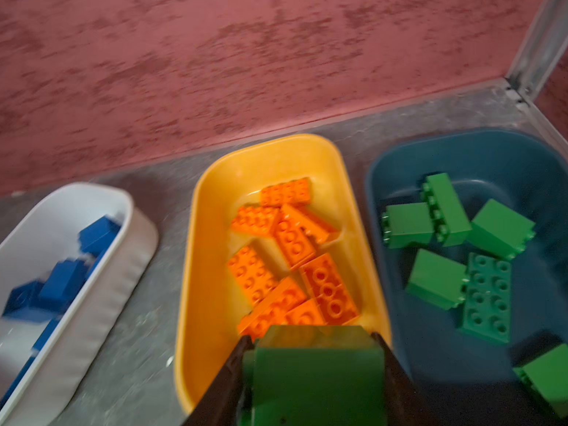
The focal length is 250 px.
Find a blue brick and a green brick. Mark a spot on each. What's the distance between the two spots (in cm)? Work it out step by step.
Blue brick: at (95, 236), depth ≈ 31.4 cm
Green brick: at (453, 227), depth ≈ 22.9 cm
Gap across the image ≈ 40.3 cm
Depth gap = 31.4 − 22.9 = 8.5 cm
Straight-line distance = √(gap across the image² + depth gap²) = √(40.3² + 8.5²) = 41.2 cm
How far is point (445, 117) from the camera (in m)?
0.339
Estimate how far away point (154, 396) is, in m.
0.241
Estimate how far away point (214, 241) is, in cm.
27.5
